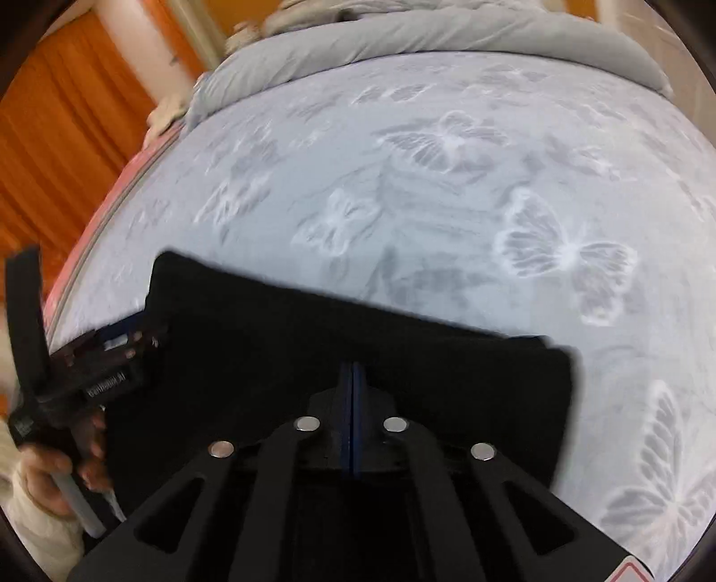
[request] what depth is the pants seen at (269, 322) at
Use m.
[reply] 0.171
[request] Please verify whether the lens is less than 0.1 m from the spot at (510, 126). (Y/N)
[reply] N
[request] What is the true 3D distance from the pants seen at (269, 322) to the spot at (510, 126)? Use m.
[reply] 0.315
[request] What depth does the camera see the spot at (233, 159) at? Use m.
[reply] 0.396
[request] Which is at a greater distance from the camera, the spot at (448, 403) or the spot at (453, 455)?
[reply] spot at (448, 403)
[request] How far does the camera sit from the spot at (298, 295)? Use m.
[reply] 0.176
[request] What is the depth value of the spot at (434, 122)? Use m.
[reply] 0.269
